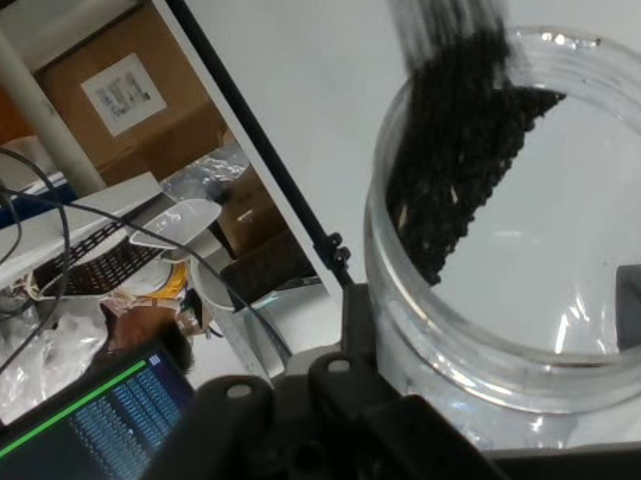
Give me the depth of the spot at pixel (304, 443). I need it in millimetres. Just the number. 140
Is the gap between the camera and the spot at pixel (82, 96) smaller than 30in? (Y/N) N.
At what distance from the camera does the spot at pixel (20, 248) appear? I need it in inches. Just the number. 33.4
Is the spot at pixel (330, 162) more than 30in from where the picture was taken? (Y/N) Y.
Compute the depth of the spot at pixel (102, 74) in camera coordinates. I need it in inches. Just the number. 52.7
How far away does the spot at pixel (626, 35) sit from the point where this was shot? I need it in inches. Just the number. 36.0
